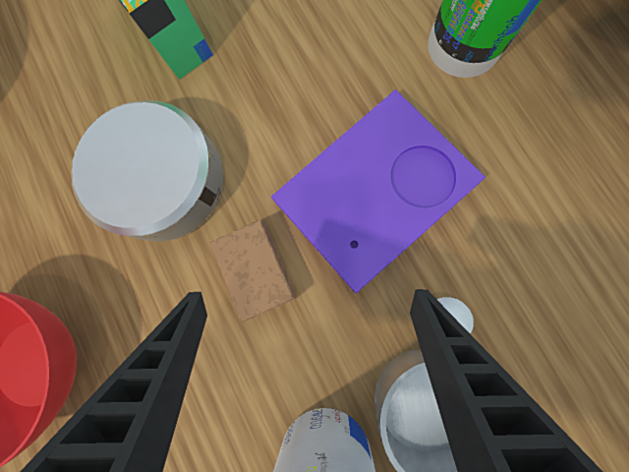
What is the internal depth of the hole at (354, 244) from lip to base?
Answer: 0.7 cm.
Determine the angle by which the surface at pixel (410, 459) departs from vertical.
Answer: 2°.
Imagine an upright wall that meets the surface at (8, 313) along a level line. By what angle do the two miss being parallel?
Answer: 36°.
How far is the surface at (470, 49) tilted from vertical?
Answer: 0°.
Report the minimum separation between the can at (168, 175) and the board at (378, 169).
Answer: 3.5 cm.
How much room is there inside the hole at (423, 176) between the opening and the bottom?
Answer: 0.4 cm.
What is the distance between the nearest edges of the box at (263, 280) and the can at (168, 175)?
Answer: 1.8 cm.
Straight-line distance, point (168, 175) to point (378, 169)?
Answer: 12.7 cm.
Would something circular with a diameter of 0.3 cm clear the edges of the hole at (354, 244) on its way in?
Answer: Yes.
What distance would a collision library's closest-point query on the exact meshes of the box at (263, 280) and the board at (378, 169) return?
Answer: 1.4 cm.
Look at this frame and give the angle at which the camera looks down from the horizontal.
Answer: 81°.
